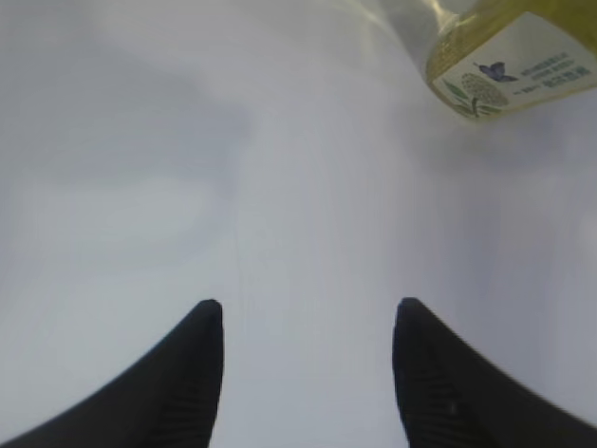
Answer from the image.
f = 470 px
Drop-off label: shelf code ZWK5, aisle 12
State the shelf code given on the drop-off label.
The shelf code is ZWK5.
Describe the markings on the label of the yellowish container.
The light label has a dark butterfly-like shape, a green leaf-like drawing, a round patterned shape and some blurry text.
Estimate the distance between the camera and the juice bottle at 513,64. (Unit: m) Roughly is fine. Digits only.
0.21
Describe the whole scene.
A pale, mostly empty surface fills the view, with soft shadows and reflections on it. A yellowish container with a light label is partly visible in the upper right corner. Two dark gripper fingers reach in from the bottom edge.
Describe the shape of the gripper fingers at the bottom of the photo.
The two dark fingers are elongated and narrow toward blunt, rounded tips.
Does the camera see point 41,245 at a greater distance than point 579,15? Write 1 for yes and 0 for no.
1
